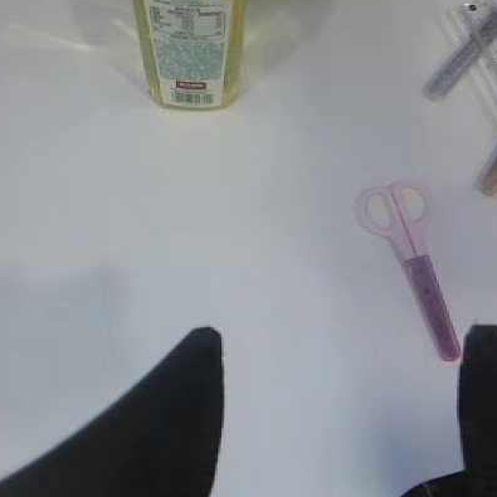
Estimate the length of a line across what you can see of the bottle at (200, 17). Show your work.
Real span ≈ 5.7 cm
Opposite edges: (136, 17), (245, 17)
Span in pixels = 245 - 136 = 109 px
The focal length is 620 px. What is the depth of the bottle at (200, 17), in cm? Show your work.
Depth = focal length · real span / span in pixels = 620 · 5.7 / 109 = 32.4 cm
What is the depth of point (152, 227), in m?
0.389
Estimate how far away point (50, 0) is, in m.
0.426
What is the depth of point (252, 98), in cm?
43.1
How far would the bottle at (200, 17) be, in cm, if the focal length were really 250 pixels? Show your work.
Depth = focal length · real span / span in pixels = 250 · 5.7 / 109 = 13.1 cm
